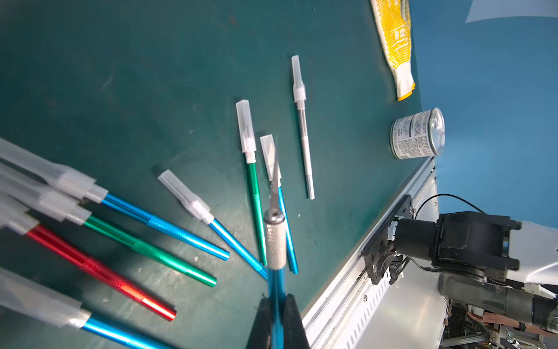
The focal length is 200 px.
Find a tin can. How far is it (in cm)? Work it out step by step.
Pixel: (418, 134)
Opposite edges: (415, 114), (420, 157)
Size in pixels = √((420 - 415)² + (157 - 114)²) = 43 px
Actual size ≈ 7.1 cm
Depth = focal length · actual size / size in pixels = 200 · 7.1 / 43 = 33.0 cm
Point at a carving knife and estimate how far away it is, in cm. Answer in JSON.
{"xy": [275, 241], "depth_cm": 6.9}
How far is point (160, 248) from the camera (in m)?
0.137
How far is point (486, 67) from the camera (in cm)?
38.3
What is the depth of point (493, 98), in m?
0.397
